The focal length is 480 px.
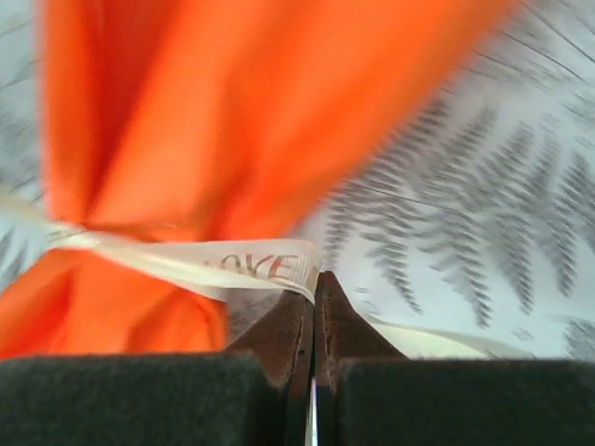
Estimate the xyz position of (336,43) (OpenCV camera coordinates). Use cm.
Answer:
(1.6, -7.3, 19.2)

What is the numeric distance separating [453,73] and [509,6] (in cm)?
3.9

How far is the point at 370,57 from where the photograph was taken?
19.4 cm

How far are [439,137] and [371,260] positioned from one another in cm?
6.6

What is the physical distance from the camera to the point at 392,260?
0.223 metres

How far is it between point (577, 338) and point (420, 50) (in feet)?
0.460

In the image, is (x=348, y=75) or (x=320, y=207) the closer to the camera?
(x=348, y=75)

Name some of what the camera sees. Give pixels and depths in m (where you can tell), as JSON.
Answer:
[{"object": "paper", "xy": [235, 51], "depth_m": 0.188}, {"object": "ribbon", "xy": [253, 264]}]

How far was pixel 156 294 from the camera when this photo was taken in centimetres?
19.4

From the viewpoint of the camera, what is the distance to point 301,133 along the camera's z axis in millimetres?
198

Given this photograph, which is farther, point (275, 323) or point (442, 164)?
point (442, 164)

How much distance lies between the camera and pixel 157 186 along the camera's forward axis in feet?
0.626

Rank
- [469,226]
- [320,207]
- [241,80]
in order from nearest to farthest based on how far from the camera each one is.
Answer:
[241,80]
[469,226]
[320,207]

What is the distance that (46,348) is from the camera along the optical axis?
19.9cm

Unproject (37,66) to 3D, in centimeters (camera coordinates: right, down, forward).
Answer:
(-15.5, -9.3, 29.0)

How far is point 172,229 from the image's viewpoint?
0.192 meters

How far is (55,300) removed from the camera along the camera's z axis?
19.6cm

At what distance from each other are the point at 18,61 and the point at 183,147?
176 millimetres
